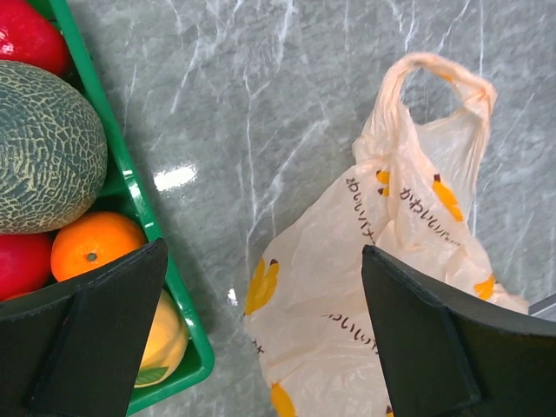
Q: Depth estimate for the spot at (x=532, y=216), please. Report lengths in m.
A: Estimated at 0.445 metres.
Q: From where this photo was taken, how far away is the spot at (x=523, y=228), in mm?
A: Looks like 442 millimetres.
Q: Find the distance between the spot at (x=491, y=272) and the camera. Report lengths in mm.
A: The spot at (x=491, y=272) sits about 296 millimetres away.
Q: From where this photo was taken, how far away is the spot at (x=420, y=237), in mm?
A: Its depth is about 280 millimetres.
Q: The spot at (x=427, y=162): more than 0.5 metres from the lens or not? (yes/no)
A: No
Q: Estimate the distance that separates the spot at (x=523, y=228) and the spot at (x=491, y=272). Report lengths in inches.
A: Estimated: 7.9 inches.
